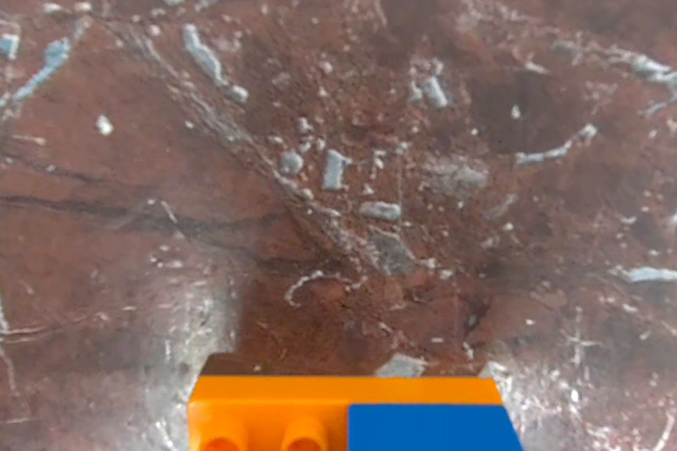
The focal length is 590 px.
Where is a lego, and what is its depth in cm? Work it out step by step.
Position in the image: (428, 447)
Opposite edges: (348, 448), (522, 448)
Size in the image = 522 - 348 = 174 px
True size ~ 3.1 cm
Distance from the camera = focal length * true size / size in the image = 590 * 3.1 / 174 = 10.5 cm
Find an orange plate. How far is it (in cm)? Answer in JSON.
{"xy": [241, 411], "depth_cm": 11.5}
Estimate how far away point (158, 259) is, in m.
0.119
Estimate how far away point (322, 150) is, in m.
0.114
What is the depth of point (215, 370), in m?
0.126
